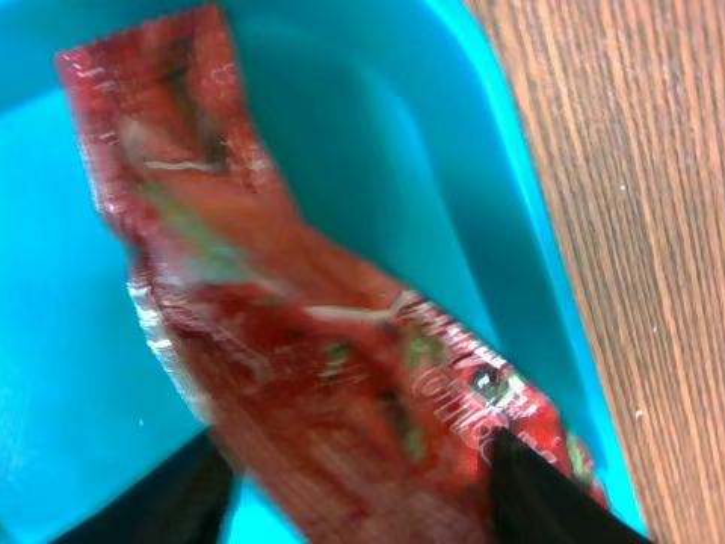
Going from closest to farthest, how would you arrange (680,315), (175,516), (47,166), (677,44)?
(175,516) < (47,166) < (677,44) < (680,315)

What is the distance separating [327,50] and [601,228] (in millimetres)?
79

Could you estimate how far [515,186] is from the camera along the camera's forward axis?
0.095 m

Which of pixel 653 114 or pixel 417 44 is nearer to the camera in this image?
pixel 417 44

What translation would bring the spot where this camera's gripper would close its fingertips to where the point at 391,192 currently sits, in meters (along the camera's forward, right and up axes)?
(0.010, 0.007, 0.051)

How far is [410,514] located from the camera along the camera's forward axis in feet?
0.272

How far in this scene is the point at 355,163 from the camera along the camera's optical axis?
10.1cm

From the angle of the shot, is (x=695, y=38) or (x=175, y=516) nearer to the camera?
(x=175, y=516)

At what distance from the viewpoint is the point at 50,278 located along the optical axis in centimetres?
9.4

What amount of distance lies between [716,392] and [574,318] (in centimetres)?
7.8

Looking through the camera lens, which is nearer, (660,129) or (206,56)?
(206,56)

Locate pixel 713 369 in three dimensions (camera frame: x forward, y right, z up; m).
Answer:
(0.144, 0.104, -0.029)

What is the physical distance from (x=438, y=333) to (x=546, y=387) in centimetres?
3.9

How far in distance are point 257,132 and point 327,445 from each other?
0.197 ft

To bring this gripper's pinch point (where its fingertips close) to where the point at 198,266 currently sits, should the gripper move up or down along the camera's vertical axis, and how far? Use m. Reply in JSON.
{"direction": "up", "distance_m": 0.035}

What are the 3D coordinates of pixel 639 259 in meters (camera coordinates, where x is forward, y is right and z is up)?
(0.128, 0.072, 0.003)

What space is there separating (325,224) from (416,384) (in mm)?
38

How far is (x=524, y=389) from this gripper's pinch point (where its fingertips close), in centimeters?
3.8

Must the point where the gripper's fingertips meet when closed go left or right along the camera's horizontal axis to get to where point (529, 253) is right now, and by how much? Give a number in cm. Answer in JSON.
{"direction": "right", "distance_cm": 3.6}

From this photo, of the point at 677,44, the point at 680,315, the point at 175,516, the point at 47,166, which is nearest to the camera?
the point at 175,516

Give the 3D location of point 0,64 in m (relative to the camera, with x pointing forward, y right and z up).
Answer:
(0.077, -0.058, 0.033)

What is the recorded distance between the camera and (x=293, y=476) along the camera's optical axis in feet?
0.270

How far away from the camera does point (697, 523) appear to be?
16.3 cm

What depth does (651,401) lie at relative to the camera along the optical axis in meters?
0.143

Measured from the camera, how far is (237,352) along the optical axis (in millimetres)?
82

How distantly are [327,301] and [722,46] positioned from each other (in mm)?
113

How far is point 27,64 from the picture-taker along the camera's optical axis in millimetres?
79
